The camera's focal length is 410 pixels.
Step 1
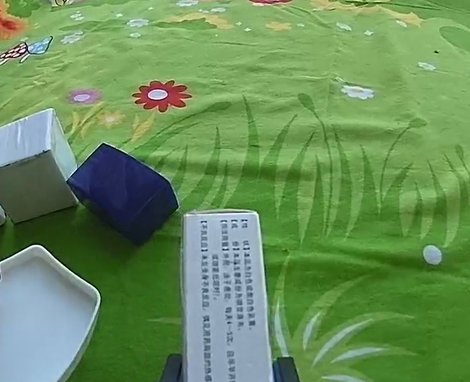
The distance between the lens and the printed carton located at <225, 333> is 0.11 metres.
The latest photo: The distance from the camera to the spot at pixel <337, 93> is 0.25 metres.
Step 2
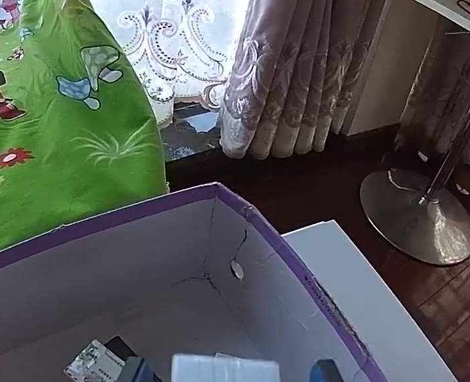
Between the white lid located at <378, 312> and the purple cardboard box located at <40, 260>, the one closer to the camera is the purple cardboard box.
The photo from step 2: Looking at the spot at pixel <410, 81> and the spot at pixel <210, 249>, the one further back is the spot at pixel <410, 81>.
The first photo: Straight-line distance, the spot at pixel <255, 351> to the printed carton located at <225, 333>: 0.01 metres.
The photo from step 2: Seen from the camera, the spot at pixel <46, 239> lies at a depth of 0.25 metres.
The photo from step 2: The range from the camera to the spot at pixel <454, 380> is 0.32 metres.
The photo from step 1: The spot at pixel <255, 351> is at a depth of 0.10 metres.
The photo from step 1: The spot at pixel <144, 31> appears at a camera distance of 0.33 metres.
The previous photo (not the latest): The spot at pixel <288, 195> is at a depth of 0.20 metres.
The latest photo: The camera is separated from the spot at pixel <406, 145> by 1.58 metres.
